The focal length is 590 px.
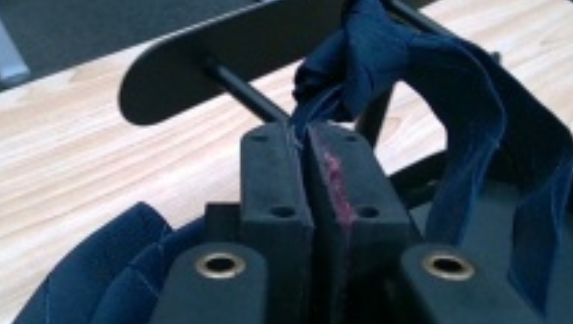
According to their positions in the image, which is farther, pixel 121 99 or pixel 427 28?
pixel 427 28

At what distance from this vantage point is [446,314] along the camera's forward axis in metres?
0.064

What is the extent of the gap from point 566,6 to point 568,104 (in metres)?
0.149

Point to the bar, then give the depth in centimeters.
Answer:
(304, 28), 16.5 centimeters

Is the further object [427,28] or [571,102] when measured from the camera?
[571,102]

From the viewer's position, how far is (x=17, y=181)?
352 mm

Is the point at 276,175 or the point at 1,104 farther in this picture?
the point at 1,104

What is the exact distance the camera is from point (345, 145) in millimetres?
103

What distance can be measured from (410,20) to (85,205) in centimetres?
24.0

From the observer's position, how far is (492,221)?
0.368 meters

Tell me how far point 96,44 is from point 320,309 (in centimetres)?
150.9

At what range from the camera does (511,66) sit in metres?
0.484

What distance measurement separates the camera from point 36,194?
1.141 feet

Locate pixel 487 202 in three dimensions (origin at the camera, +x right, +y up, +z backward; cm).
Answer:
(12.3, -2.5, -37.8)

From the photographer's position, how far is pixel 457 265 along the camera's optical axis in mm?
74

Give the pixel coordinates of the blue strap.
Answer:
[465,99]

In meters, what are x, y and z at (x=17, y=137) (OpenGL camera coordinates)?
(-0.178, 0.016, -0.378)

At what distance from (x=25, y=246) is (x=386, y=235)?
0.293 metres

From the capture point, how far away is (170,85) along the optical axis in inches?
5.53
